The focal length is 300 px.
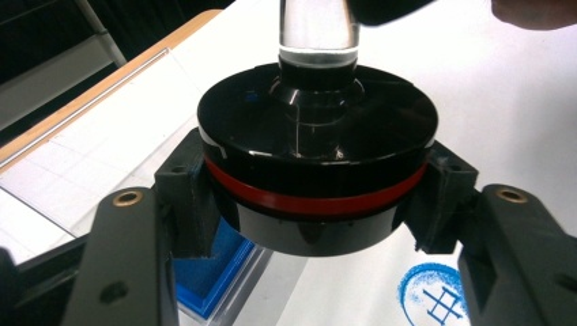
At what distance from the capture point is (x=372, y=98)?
0.281 feet

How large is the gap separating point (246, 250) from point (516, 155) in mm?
205

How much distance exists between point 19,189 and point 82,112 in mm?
154

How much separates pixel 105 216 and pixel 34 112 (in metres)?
1.796

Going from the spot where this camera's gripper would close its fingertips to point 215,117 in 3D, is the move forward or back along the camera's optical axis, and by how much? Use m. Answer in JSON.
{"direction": "back", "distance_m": 0.027}

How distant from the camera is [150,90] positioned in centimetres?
37.7

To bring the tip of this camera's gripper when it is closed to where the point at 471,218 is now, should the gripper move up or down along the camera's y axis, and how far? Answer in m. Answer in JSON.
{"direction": "down", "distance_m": 0.019}

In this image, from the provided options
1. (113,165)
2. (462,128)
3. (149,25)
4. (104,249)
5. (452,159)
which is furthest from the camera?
(149,25)

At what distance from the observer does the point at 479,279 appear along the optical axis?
0.069 m

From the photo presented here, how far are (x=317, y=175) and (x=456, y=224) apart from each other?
4.5 centimetres

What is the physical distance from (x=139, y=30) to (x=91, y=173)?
5.253ft

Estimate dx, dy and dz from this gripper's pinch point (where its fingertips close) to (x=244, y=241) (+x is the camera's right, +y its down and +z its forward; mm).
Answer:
(-33, 55, 82)

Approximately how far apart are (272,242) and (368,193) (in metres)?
0.029

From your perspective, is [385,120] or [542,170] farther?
[542,170]

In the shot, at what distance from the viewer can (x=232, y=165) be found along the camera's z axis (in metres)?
0.073

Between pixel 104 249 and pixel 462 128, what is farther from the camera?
pixel 462 128

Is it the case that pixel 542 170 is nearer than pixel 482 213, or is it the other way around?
pixel 482 213

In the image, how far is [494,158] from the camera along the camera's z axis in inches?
8.51

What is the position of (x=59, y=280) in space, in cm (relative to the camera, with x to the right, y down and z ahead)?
(-4.8, 2.5, 6.1)

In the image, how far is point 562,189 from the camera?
0.191 meters

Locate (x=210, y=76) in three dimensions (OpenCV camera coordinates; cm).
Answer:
(-9.9, -10.9, 37.2)

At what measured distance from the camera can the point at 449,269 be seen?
170 mm

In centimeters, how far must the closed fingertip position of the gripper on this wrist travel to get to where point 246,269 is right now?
11.0

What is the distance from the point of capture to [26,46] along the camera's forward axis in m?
1.323

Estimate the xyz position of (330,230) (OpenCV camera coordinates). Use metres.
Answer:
(0.010, 0.017, 0.073)

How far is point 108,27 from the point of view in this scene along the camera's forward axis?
1502 millimetres

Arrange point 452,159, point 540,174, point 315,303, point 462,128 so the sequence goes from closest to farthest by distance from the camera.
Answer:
point 452,159, point 315,303, point 540,174, point 462,128
